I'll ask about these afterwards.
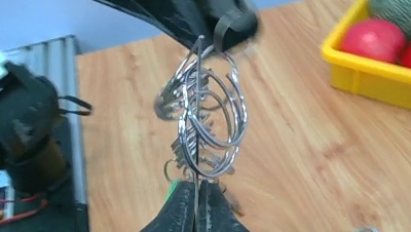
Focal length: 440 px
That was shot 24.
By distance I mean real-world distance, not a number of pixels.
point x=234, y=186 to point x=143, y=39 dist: 331 millimetres
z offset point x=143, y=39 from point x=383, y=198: 264 millimetres
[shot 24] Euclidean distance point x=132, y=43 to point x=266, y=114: 272 millimetres
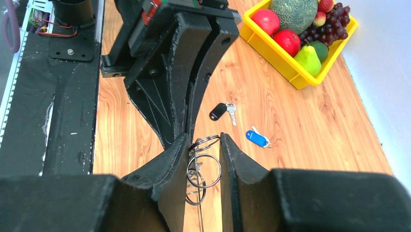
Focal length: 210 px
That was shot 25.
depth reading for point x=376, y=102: 604 millimetres
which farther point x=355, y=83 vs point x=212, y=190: point x=355, y=83
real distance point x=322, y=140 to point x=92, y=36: 562 millimetres
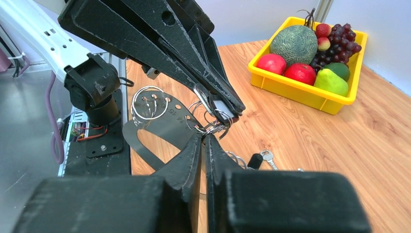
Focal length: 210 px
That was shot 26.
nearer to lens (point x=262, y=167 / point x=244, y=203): point x=244, y=203
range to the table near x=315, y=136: 449 millimetres
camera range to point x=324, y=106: 482 millimetres
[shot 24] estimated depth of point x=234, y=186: 479 millimetres
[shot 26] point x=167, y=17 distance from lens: 133 millimetres
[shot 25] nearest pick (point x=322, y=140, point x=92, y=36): point x=92, y=36
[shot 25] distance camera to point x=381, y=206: 31 millimetres
